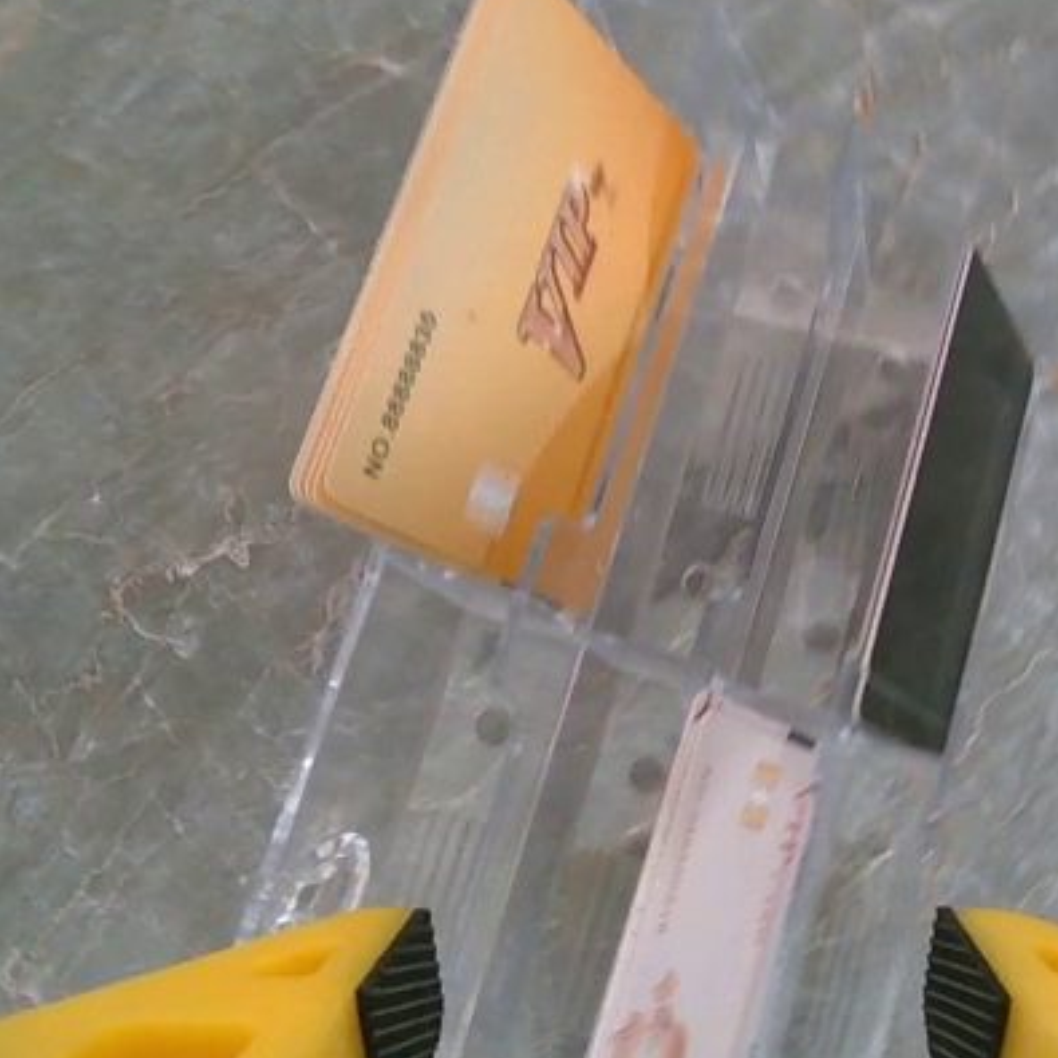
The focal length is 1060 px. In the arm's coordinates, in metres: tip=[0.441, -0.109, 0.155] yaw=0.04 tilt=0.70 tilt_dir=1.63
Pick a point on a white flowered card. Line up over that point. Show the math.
White flowered card: pixel (697, 995)
Where the gripper would land: (697, 902)
Gap right in the picture ≈ -0.001 m
Gap up in the picture ≈ -0.015 m
Picture right, in the arm's axes = (cos(yaw), sin(yaw)) = (cos(0.04), sin(0.04)) = (0.999, 0.040)
Picture up, in the arm's axes = (-sin(yaw), cos(yaw)) = (-0.040, 0.999)
Move = gap right × picture right + gap up × picture up = -0.001 × (0.999, 0.040) + (-0.015) × (-0.040, 0.999) = (0.000, -0.015) m
Goal = tip + move = (0.441, -0.109) + (0.000, -0.015) = (0.441, -0.124) m
Distance to move = √(0.000² + (-0.015)²) = 0.015 m
Lined up before moving (within 0.02 m)? 0.015 < 0.02, so yes
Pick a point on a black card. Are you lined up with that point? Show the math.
Black card: pixel (949, 512)
Where the gripper would land: (697, 902)
Gap right in the picture ≈ 0.052 m
Gap up in the picture ≈ 0.072 m
Picture right, in the arm's axes = (cos(yaw), sin(yaw)) = (cos(0.04), sin(0.04)) = (0.999, 0.040)
Picture up, in the arm's axes = (-sin(yaw), cos(yaw)) = (-0.040, 0.999)
Move = gap right × picture right + gap up × picture up = 0.052 × (0.999, 0.040) + 0.072 × (-0.040, 0.999) = (0.049, 0.074) m
Goal = tip + move = (0.441, -0.109) + (0.049, 0.074) = (0.490, -0.035) m
Distance to move = √(0.049² + 0.074²) = 0.089 m
Lined up (within 0.02 m)? 0.089 ≥ 0.02, so no
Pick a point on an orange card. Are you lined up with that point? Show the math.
Orange card: pixel (494, 325)
Where the gripper would land: (697, 902)
Gap right in the picture ≈ -0.028 m
Gap up in the picture ≈ 0.083 m
Picture right, in the arm's axes = (cos(yaw), sin(yaw)) = (cos(0.04), sin(0.04)) = (0.999, 0.040)
Picture up, in the arm's axes = (-sin(yaw), cos(yaw)) = (-0.040, 0.999)
Move = gap right × picture right + gap up × picture up = -0.028 × (0.999, 0.040) + 0.083 × (-0.040, 0.999) = (-0.031, 0.082) m
Goal = tip + move = (0.441, -0.109) + (-0.031, 0.082) = (0.410, -0.027) m
Distance to move = √((-0.031)² + 0.082²) = 0.088 m
Lined up (within 0.02 m)? 0.088 ≥ 0.02, so no
